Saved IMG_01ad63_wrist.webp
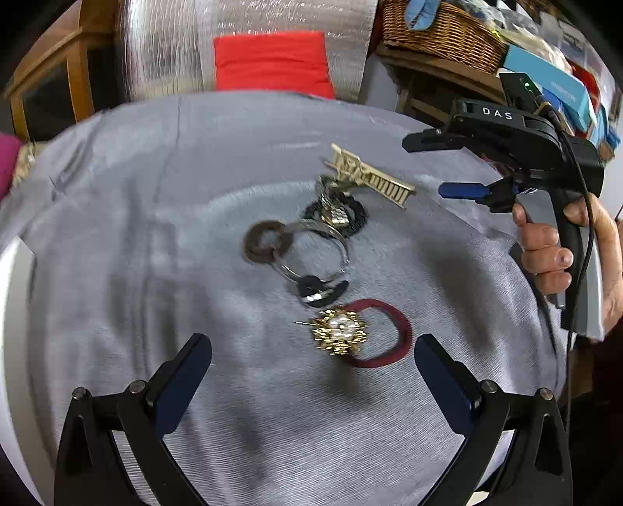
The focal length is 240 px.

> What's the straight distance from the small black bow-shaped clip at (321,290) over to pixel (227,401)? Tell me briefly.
That's roughly 3.8 inches.
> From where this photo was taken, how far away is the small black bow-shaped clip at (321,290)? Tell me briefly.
Close to 6.4 inches.
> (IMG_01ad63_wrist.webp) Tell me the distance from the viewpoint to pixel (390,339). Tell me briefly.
The camera is 6.2 inches from pixel (390,339).
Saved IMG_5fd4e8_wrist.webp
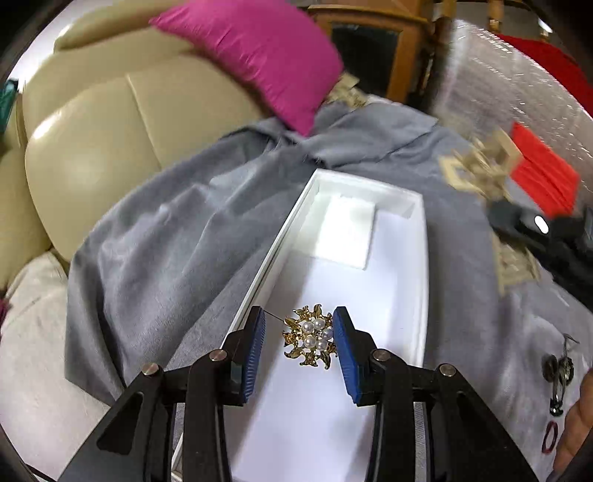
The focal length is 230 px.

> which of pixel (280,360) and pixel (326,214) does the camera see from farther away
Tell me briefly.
Pixel (326,214), by depth.
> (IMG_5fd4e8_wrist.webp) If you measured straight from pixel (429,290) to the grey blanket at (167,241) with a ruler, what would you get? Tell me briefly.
roughly 12.0 inches
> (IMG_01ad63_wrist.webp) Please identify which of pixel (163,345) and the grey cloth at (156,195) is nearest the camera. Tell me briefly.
The nearer one is pixel (163,345).
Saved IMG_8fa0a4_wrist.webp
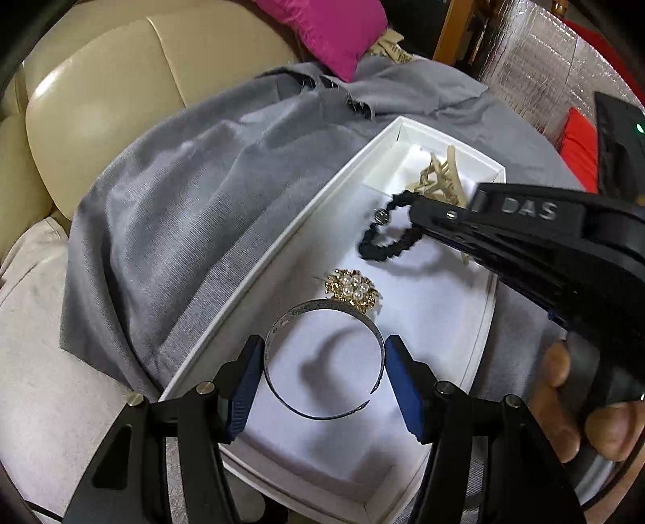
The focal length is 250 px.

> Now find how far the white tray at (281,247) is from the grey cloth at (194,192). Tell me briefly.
They're about 5.2 inches apart.
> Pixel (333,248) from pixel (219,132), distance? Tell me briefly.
Around 8.4 inches.
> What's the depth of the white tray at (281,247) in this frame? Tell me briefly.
Approximately 5.8 inches.
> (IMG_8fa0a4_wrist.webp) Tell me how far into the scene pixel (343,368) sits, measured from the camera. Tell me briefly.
Maybe 5.6 inches.
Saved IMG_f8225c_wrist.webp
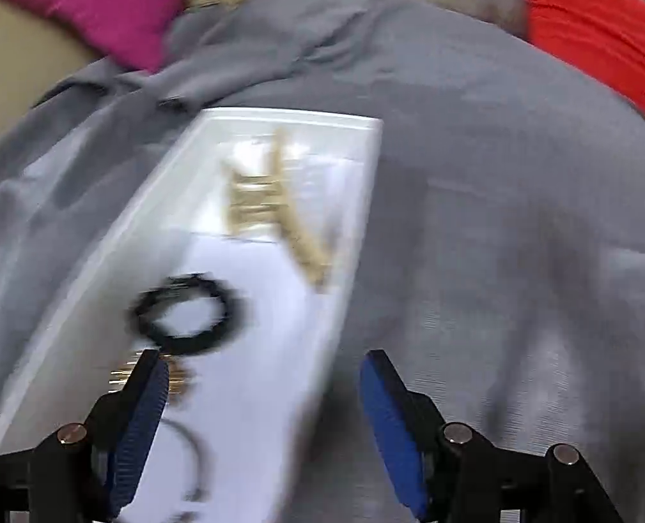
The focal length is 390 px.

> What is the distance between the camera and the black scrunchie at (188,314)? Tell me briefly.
Maybe 8.4 inches.
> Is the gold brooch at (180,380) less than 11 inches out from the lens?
yes
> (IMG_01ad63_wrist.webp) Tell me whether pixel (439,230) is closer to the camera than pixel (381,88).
yes
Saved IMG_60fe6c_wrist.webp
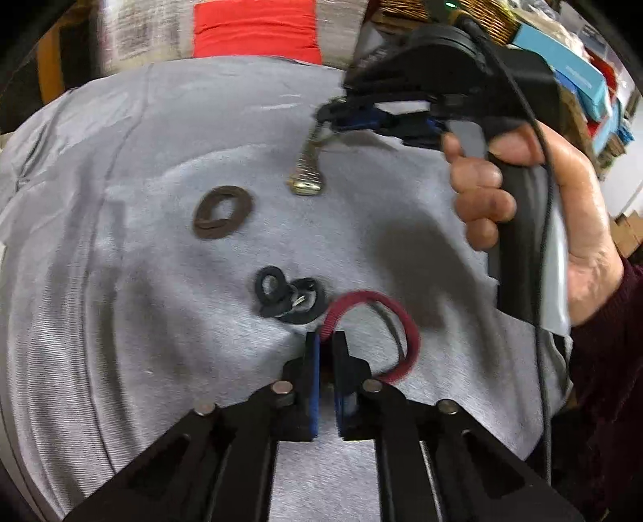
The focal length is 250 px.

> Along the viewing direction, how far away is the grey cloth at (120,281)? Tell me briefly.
That's 4.9 inches.
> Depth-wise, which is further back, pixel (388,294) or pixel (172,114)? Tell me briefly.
I'd go with pixel (172,114).
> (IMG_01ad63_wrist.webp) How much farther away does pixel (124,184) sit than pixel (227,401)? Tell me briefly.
Around 5.4 inches deeper.
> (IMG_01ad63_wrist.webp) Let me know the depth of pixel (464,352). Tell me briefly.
Close to 6.1 inches.
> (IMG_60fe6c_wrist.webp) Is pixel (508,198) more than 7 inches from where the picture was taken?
no
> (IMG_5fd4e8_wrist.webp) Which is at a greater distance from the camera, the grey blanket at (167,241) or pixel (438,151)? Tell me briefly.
Pixel (438,151), by depth.
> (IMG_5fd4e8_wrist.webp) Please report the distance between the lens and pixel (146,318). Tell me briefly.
Around 7.2 inches.
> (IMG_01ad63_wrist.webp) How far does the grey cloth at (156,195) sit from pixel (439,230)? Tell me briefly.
roughly 13.5 inches
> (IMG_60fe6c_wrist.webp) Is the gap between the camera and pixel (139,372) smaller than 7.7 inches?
yes
